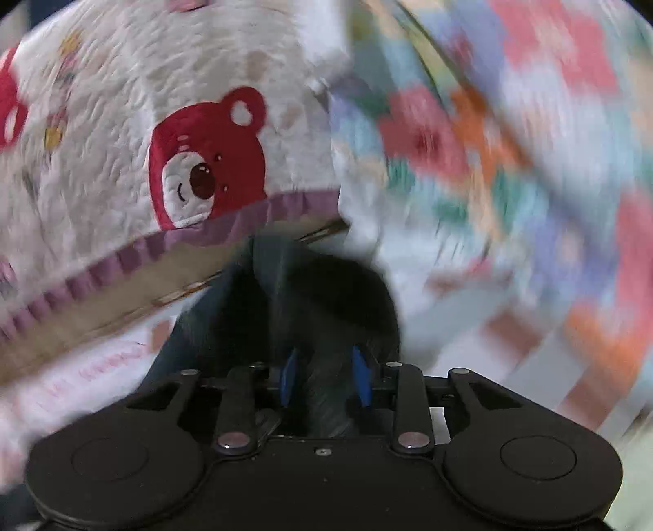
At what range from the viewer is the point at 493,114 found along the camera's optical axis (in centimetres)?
33.2

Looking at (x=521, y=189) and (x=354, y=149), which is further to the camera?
(x=354, y=149)

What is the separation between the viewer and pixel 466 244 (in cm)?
37.7

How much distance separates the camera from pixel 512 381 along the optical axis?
23.9cm

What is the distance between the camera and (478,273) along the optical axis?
14.04 inches

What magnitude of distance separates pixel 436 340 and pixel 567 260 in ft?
0.606

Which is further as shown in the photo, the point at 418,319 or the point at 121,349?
the point at 121,349

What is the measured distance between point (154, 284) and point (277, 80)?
0.378 metres

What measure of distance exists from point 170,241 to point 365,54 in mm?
388

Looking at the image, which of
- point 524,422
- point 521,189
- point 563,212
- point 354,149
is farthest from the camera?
point 354,149

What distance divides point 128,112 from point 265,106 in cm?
20.1

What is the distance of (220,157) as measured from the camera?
0.379 meters

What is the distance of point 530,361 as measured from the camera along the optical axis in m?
0.247

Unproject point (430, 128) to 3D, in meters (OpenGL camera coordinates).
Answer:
(0.158, 0.224, -0.379)

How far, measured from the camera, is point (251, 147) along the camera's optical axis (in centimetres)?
40.1

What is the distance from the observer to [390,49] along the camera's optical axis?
12.96 inches

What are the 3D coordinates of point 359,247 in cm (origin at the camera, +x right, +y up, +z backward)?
(5.3, 5.0, -42.4)

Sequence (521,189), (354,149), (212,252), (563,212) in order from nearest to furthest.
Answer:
(563,212), (521,189), (354,149), (212,252)

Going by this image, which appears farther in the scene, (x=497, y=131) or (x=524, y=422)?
(x=497, y=131)

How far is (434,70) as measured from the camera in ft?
1.197

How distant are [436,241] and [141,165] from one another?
437mm

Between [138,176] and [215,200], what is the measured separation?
0.415 feet

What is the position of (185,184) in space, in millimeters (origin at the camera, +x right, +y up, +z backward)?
(-184, 133, -363)
